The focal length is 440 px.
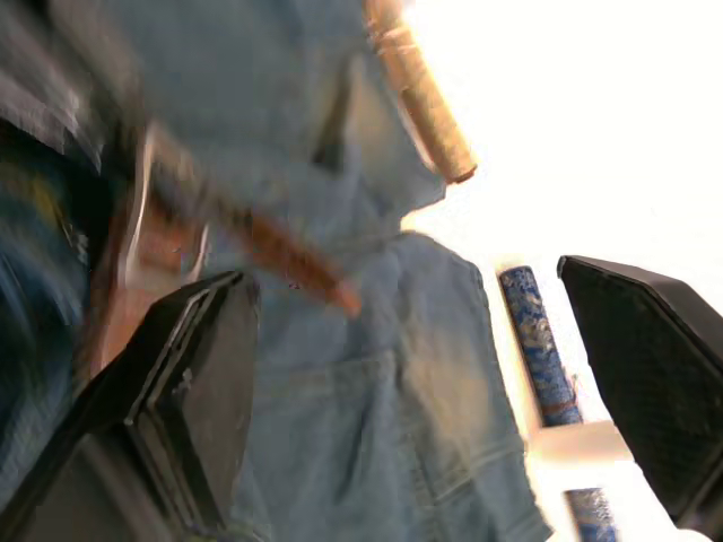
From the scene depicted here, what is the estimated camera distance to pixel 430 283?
39.4 cm

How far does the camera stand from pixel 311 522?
0.205m

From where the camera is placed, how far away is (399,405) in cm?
28.3

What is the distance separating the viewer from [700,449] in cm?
6.1

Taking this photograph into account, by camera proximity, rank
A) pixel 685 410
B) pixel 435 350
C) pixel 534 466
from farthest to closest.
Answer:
pixel 534 466
pixel 435 350
pixel 685 410

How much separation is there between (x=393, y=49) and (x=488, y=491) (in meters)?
0.467

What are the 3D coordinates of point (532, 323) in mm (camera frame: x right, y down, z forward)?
(215, 69, 551)

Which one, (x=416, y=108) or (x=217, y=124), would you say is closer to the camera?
(x=217, y=124)

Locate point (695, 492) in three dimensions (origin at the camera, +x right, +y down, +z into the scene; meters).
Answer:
(0.048, 0.032, 0.062)

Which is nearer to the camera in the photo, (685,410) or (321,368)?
(685,410)

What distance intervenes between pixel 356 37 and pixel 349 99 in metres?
0.116

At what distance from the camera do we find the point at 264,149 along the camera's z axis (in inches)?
10.85

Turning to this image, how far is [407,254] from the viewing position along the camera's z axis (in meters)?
0.365

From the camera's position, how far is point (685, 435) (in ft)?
0.207

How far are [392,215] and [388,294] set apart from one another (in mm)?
66

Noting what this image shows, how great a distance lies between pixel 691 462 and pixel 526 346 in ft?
1.701

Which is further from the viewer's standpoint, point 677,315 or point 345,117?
point 345,117

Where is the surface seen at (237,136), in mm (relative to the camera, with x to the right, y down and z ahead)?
(-73, -79, 264)

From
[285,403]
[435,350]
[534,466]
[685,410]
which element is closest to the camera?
[685,410]

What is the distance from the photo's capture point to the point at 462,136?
555 mm

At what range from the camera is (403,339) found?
318 mm

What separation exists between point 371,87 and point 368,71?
2.3cm

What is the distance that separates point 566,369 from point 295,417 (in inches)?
17.05
